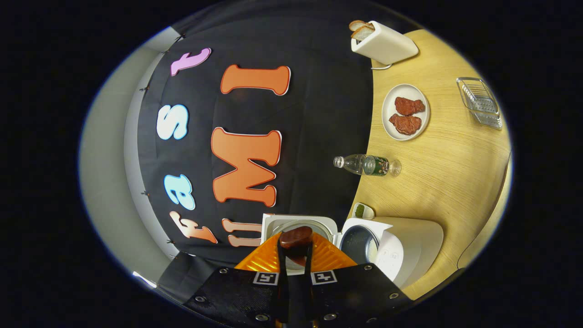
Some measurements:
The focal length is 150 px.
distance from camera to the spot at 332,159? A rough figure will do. It's roughly 60 cm from the lens.
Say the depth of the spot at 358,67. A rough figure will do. About 47 cm.
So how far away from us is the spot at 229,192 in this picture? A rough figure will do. The camera is 61 cm from the spot at 229,192.
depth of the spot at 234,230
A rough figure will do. Roughly 70 cm.
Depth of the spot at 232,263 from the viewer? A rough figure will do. I'd say 78 cm.
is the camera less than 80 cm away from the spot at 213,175 Yes.
